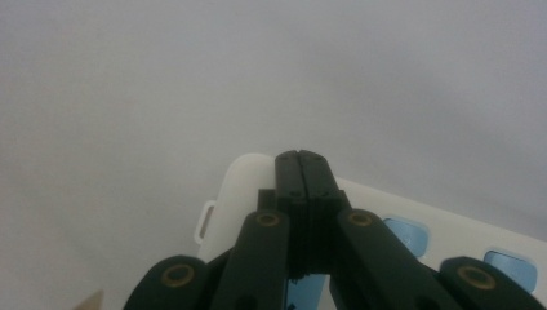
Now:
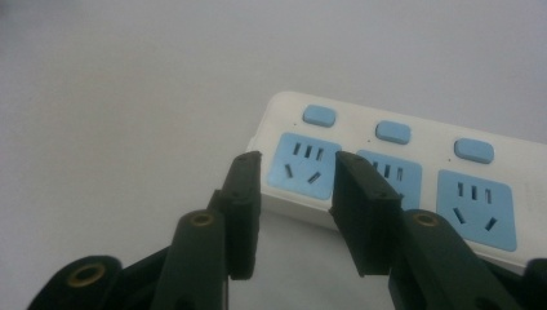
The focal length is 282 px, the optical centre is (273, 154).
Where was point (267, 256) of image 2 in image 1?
out of view
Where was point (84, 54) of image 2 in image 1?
out of view
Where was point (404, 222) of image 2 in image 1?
on the gripper
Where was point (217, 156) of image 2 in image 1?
[161, 225]
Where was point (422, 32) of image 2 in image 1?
[459, 18]
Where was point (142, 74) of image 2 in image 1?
[42, 77]
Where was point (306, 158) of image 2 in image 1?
hidden
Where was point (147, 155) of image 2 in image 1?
[63, 221]
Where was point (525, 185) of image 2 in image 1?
out of view
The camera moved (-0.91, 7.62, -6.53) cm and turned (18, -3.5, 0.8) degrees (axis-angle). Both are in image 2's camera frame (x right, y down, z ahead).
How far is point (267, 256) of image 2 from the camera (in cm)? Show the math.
Match in image 1: out of view, so can't triangulate
Depth by eye ~ 15.7 cm
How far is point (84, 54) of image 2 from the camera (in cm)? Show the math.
Match in image 1: out of view, so can't triangulate
Depth by eye ~ 24.4 cm
